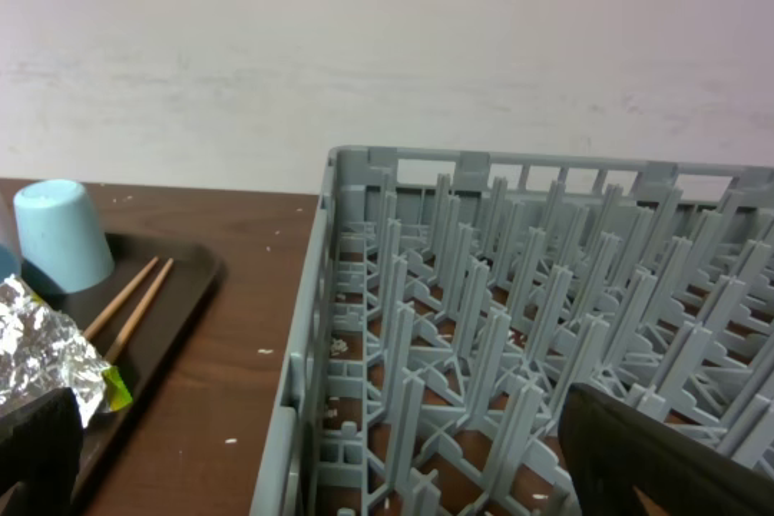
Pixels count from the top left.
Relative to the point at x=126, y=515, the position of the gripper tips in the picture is higher.
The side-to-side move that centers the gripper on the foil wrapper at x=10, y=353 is 177 mm left.
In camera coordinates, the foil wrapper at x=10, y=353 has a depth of 260 mm.
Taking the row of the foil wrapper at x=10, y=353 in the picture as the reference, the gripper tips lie below it.
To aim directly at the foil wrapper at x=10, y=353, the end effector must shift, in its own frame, down.
